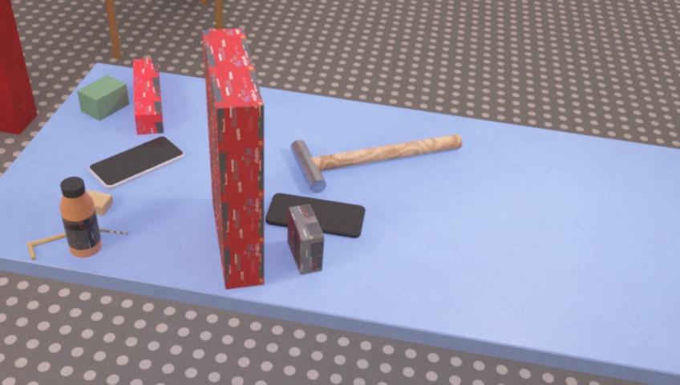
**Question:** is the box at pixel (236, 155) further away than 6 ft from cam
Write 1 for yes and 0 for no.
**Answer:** 0

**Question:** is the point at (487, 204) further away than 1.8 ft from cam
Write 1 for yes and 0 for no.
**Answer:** 1

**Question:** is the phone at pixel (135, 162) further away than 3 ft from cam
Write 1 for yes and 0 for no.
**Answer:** 1

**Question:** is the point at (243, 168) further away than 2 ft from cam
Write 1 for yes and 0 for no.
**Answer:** 1

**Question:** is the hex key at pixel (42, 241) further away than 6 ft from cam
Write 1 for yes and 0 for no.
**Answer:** 0

